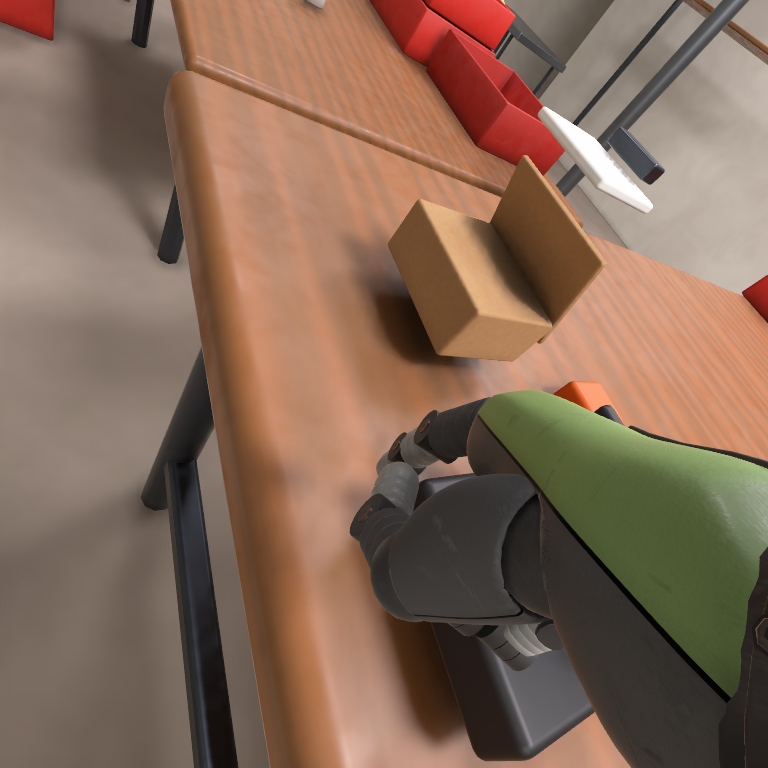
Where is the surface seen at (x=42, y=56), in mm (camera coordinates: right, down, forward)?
(-1189, -1140, 1611)

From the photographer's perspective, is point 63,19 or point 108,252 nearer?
point 108,252

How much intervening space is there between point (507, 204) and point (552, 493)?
35.8cm

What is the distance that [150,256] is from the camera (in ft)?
4.46

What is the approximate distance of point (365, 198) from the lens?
482 mm

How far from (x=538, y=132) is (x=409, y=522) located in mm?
1837

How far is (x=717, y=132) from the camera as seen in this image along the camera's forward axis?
12.710 feet

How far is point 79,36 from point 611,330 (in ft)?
7.45

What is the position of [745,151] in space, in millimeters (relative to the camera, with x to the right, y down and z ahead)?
(2902, -1867, 3715)

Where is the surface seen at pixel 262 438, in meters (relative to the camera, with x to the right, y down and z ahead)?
(-0.069, 0.031, 0.261)

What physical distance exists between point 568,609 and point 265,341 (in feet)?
0.86

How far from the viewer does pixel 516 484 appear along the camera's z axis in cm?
9.0

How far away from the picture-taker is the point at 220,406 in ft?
0.94

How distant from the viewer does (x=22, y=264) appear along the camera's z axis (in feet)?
3.73

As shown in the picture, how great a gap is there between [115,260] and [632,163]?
1449mm

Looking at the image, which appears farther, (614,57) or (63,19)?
(614,57)

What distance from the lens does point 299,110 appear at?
1.07 meters

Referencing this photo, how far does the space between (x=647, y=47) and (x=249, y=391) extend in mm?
5760

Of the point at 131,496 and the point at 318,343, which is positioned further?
the point at 131,496

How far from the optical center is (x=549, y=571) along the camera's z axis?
0.238 feet

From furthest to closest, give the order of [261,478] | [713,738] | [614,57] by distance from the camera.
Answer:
[614,57] > [261,478] > [713,738]

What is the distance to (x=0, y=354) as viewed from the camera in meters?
0.99

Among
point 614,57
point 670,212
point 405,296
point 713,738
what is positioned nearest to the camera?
point 713,738
